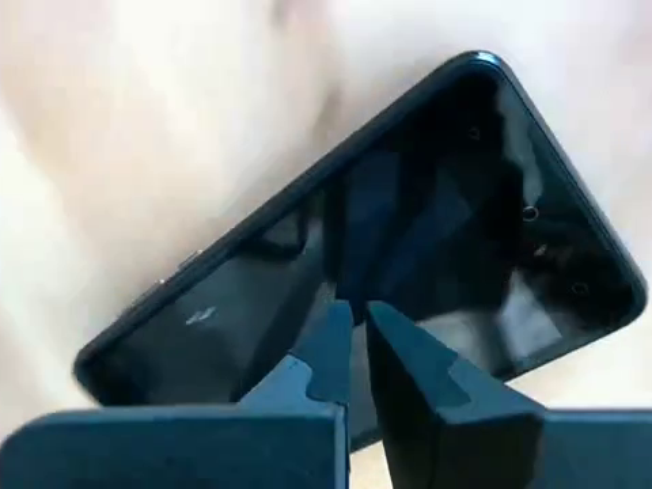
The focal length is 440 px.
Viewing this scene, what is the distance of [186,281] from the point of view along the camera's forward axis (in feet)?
0.38

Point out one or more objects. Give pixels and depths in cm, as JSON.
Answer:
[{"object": "black glossy phone", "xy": [367, 245], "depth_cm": 10.4}]

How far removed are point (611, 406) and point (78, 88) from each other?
16.9cm

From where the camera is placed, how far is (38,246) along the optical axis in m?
0.14

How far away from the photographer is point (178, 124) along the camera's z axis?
0.12m

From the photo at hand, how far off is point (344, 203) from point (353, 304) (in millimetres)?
26

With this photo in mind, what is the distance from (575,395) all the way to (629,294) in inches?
1.39

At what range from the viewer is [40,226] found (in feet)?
0.45

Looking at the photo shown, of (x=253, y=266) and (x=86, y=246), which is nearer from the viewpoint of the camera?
(x=253, y=266)

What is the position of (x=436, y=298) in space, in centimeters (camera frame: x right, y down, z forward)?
(2.6, 1.3, 10.6)

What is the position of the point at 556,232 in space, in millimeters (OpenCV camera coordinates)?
(50, -3, 96)

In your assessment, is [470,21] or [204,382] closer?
[470,21]

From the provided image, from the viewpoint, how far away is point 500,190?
0.09 m

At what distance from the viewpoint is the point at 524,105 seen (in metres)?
0.09

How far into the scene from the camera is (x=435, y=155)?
94mm

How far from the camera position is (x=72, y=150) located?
12.5cm

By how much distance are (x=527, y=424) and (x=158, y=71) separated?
11.3 centimetres
